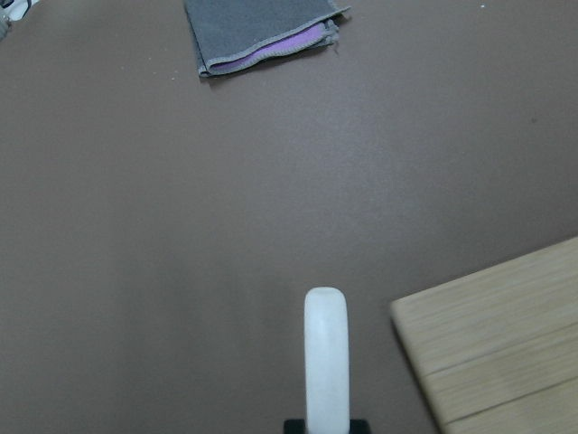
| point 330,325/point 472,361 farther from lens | point 472,361 |
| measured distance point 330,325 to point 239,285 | 13.8 cm |
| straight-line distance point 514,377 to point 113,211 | 27.5 cm |
